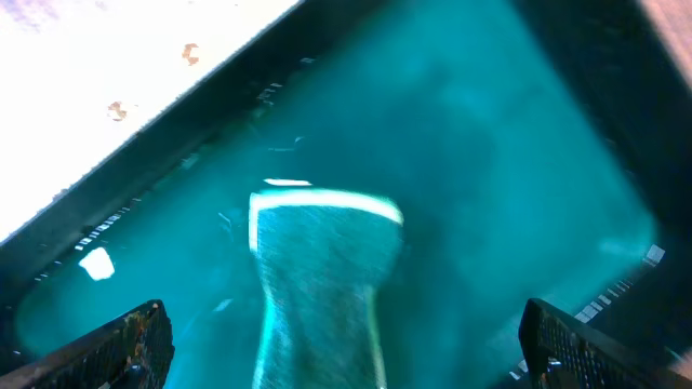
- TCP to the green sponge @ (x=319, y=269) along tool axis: 2.0 inches
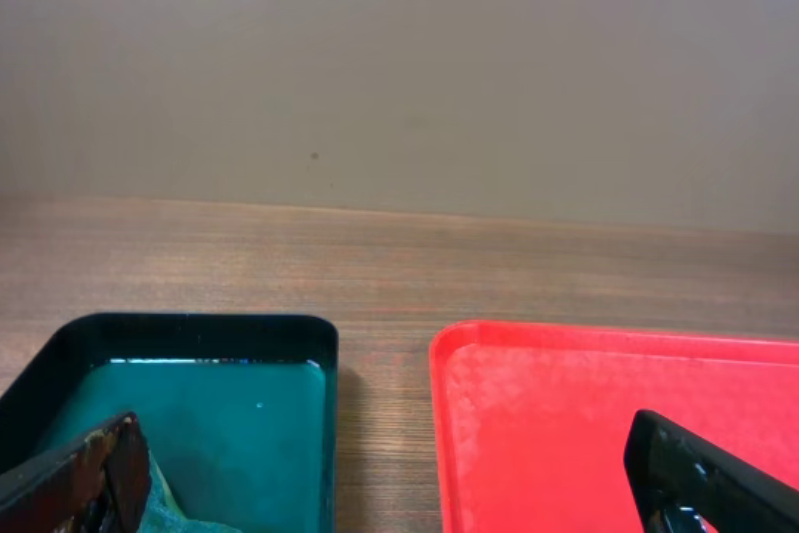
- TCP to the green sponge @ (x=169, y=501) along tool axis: 4.0 inches
